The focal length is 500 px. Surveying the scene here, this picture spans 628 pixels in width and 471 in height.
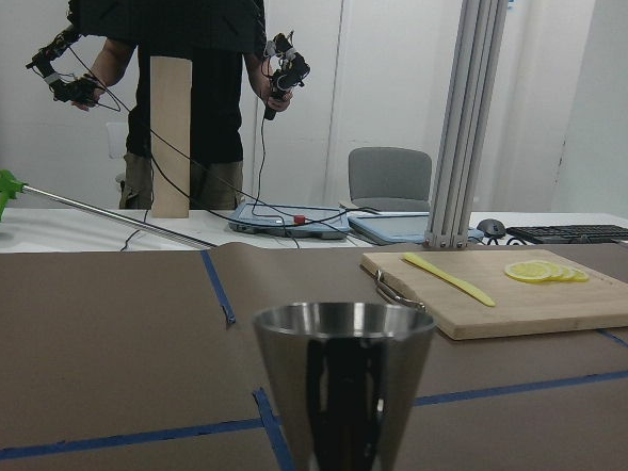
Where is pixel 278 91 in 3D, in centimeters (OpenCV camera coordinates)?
(-9.8, -40.2, 138.2)

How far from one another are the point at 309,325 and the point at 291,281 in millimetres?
408

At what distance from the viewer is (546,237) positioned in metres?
1.357

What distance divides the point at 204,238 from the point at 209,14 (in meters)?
0.534

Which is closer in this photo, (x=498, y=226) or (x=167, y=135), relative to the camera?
(x=167, y=135)

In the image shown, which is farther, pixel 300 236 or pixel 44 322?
pixel 300 236

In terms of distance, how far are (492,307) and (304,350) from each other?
43.9 cm

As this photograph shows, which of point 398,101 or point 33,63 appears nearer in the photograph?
point 33,63

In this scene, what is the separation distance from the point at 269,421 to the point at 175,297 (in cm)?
23.7

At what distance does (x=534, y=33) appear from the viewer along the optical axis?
101.27 inches

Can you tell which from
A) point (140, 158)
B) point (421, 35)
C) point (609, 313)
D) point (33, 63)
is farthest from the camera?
point (421, 35)

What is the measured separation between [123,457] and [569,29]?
2.736 metres

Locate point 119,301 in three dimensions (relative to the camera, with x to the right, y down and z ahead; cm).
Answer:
(-20.7, 7.0, 52.4)

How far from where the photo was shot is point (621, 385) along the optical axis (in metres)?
0.446

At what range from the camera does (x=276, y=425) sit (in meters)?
0.350

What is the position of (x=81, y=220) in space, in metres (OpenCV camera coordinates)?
(-0.561, -0.037, 1.187)

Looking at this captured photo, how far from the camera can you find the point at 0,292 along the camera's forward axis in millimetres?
518

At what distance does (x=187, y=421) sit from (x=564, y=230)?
4.549ft

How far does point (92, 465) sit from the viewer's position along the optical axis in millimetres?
297

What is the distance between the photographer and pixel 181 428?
336 mm

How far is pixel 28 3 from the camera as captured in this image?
7.035ft

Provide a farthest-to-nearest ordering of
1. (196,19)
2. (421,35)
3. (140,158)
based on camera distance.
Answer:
(421,35), (140,158), (196,19)

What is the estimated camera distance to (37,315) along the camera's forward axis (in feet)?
1.562
